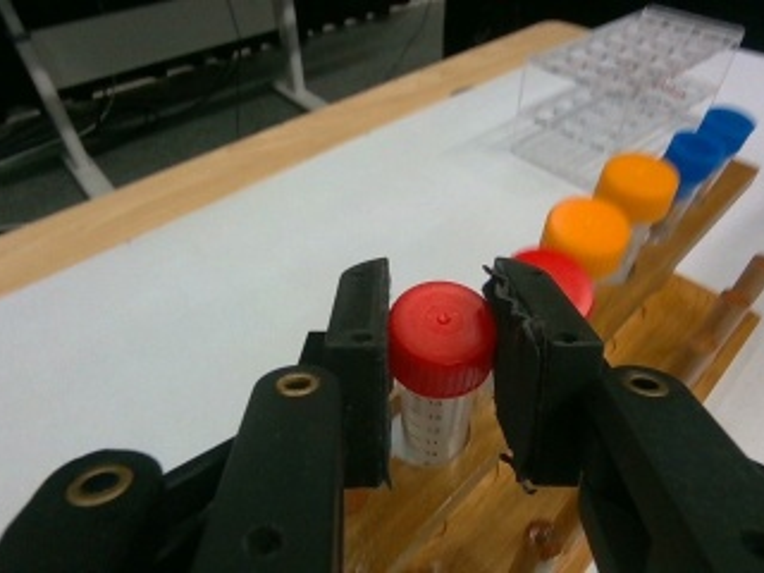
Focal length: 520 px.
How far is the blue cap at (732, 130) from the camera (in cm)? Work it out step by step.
Physical size: about 1.5 cm
Edge pixels: (709, 113), (746, 140)
Apparent size = sqrt((746 - 709)^2 + (140 - 113)^2) = 46 px
Depth = focal length * physical size / apparent size = 520 * 1.5 / 46 = 17.0 cm
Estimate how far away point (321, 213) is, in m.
0.35
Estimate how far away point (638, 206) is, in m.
0.14
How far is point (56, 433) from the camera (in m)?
0.23
